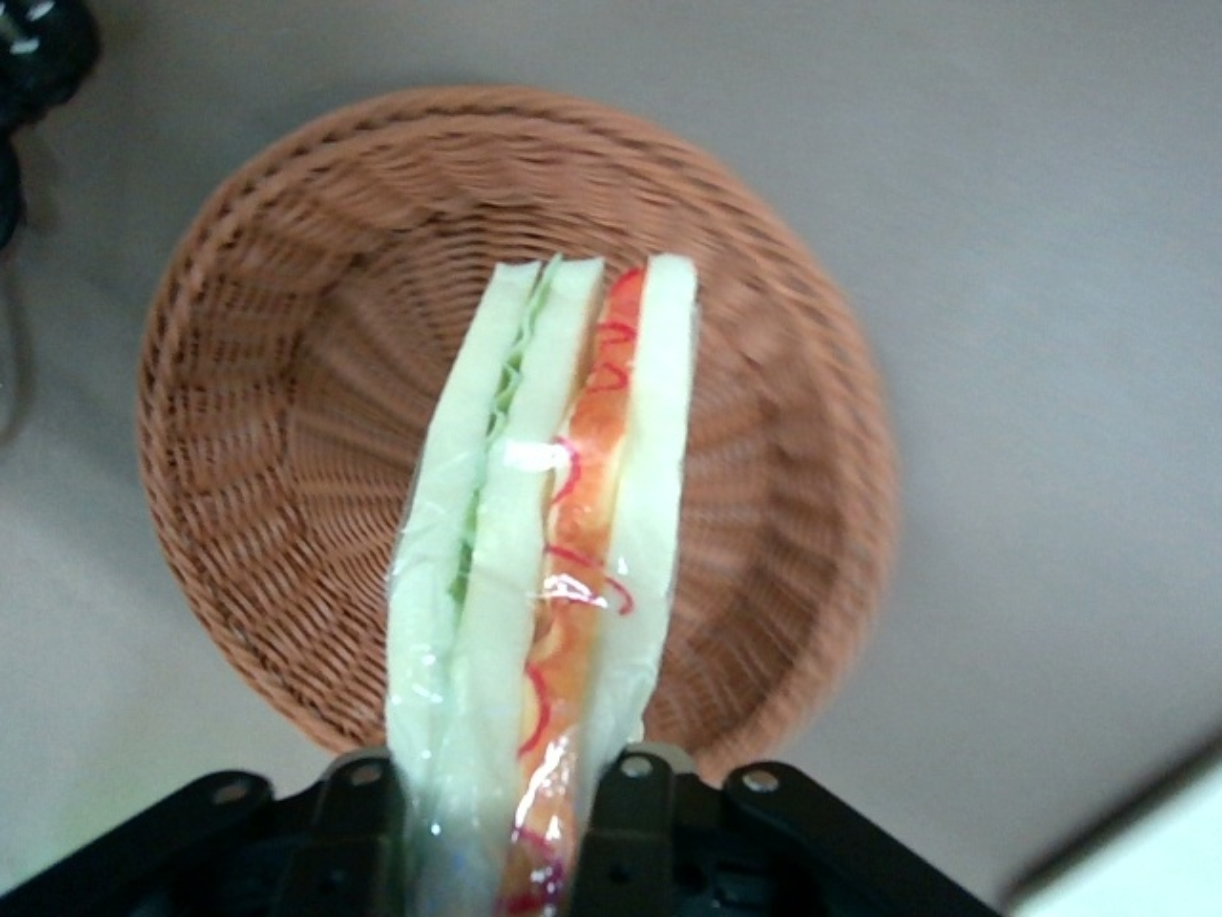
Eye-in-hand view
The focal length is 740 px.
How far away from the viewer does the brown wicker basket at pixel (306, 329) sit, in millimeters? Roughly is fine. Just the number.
309
